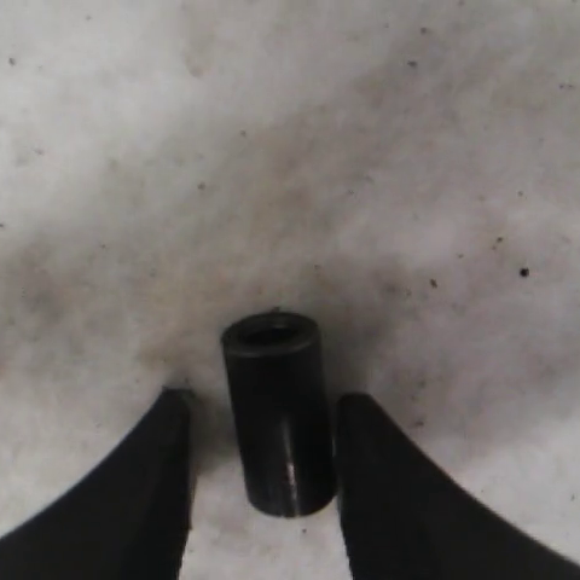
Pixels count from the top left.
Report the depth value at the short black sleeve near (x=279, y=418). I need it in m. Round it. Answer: 0.10 m
